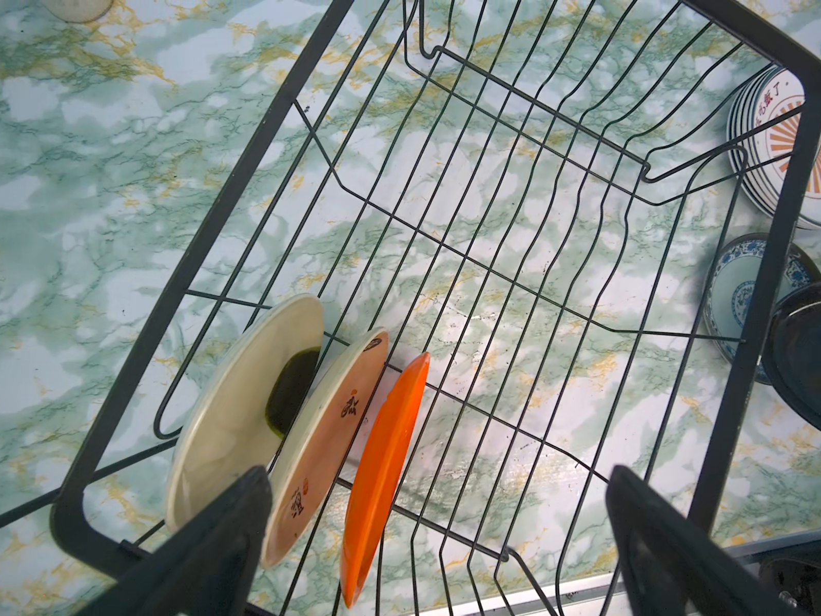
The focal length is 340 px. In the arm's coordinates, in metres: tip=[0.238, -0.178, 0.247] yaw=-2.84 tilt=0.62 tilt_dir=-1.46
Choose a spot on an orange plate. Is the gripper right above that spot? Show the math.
Orange plate: at (386, 450)
Where the gripper would land: (407, 405)
Gap right in the image ≈ -0.013 m
Gap up in the image ≈ -0.020 m
Image right, in the arm's axes = (cos(yaw), sin(yaw)) = (cos(-2.84), sin(-2.84)) = (-0.955, -0.297)
Image up, in the arm's axes = (-sin(yaw), cos(yaw)) = (0.297, -0.955)
Move = gap right × image right + gap up × image up = -0.013 × (-0.955, -0.297) + (-0.020) × (0.297, -0.955) = (0.006, 0.023) m
Goal = tip + move = (0.238, -0.178) + (0.006, 0.023) = (0.244, -0.155) m
Length of the move = √(0.006² + 0.023²) = 0.024 m
Lined up (within 0.02 m)? 0.024 ≥ 0.02, so no
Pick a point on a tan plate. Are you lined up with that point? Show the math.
Tan plate: at (228, 437)
Where the gripper would land: (407, 405)
Gap right in the image ≈ -0.109 m
Gap up in the image ≈ -0.017 m
Image right, in the arm's axes = (cos(yaw), sin(yaw)) = (cos(-2.84), sin(-2.84)) = (-0.955, -0.297)
Image up, in the arm's axes = (-sin(yaw), cos(yaw)) = (0.297, -0.955)
Move = gap right × image right + gap up × image up = -0.109 × (-0.955, -0.297) + (-0.017) × (0.297, -0.955) = (0.099, 0.049) m
Goal = tip + move = (0.238, -0.178) + (0.099, 0.049) = (0.337, -0.129) m
Length of the move = √(0.099² + 0.049²) = 0.110 m
Lined up (within 0.02 m)? 0.110 ≥ 0.02, so no
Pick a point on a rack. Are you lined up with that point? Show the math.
Rack: at (550, 112)
Where the gripper would land: (407, 405)
Gap right in the image ≈ 0.159 m
Gap up in the image ≈ 0.264 m
Image right, in the arm's axes = (cos(yaw), sin(yaw)) = (cos(-2.84), sin(-2.84)) = (-0.955, -0.297)
Image up, in the arm's axes = (-sin(yaw), cos(yaw)) = (0.297, -0.955)
Move = gap right × image right + gap up × image up = 0.159 × (-0.955, -0.297) + 0.264 × (0.297, -0.955) = (-0.073, -0.299) m
Goal = tip + move = (0.238, -0.178) + (-0.073, -0.299) = (0.165, -0.477) m
Length of the move = √((-0.073)² + (-0.299)²) = 0.308 m
Lined up (within 0.02 m)? 0.308 ≥ 0.02, so no
